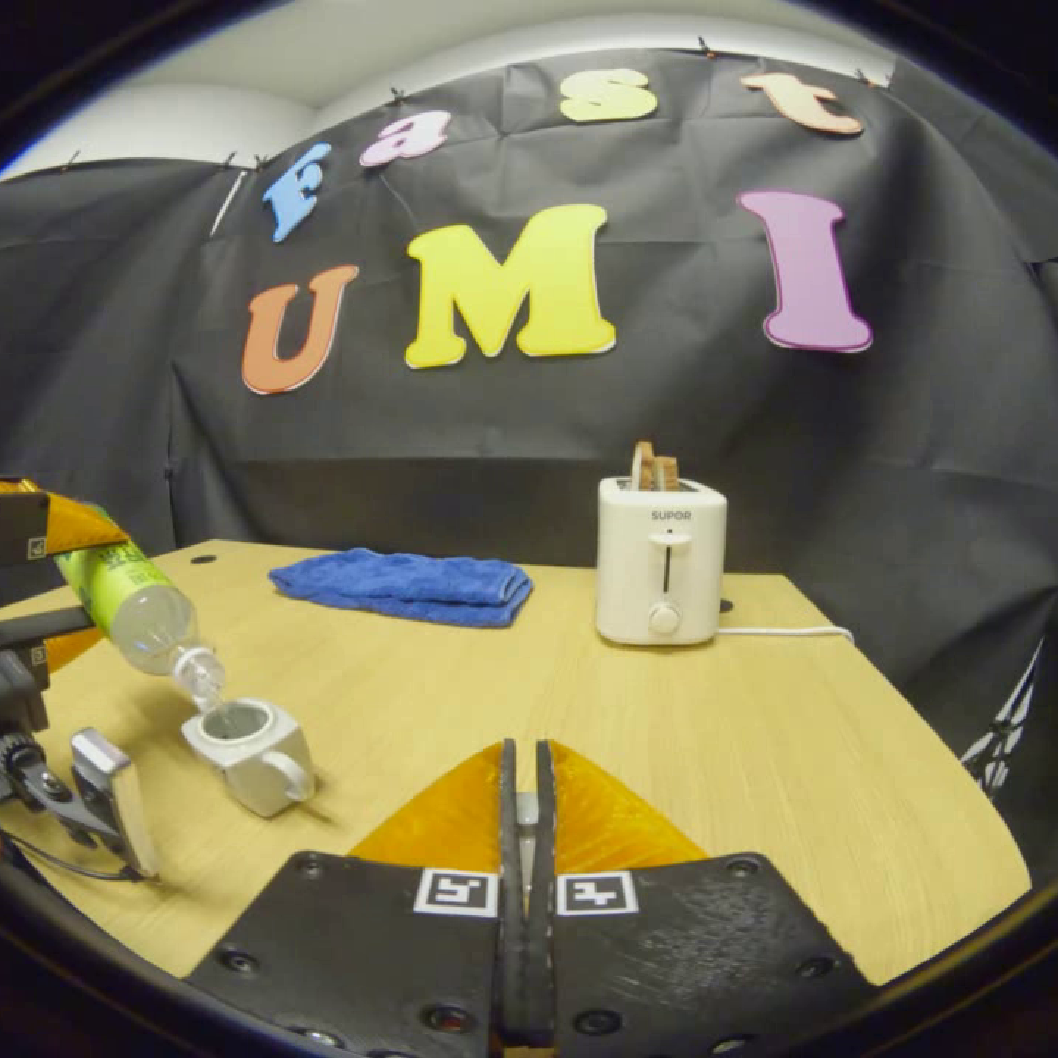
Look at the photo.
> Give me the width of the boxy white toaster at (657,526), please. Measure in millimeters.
118 mm
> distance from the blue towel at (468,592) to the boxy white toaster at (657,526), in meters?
0.238 m
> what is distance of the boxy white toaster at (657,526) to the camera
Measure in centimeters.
39.9 cm
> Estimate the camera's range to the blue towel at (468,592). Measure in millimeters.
526 mm
